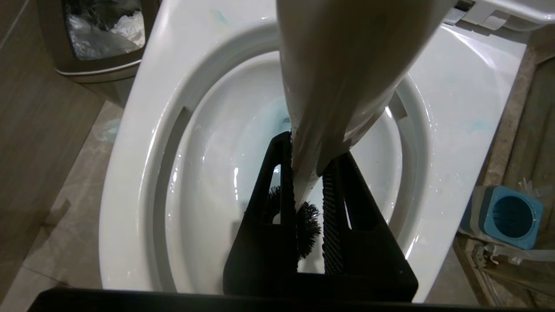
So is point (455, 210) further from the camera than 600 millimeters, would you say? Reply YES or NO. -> NO
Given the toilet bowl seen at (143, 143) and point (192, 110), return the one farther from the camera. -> point (192, 110)
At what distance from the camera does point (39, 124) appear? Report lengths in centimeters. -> 55.0 centimeters
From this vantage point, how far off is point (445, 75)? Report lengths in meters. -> 0.303 meters
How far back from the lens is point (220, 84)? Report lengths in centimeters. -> 36.7 centimeters
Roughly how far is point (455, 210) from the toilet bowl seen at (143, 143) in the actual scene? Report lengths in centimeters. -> 32.8 centimeters
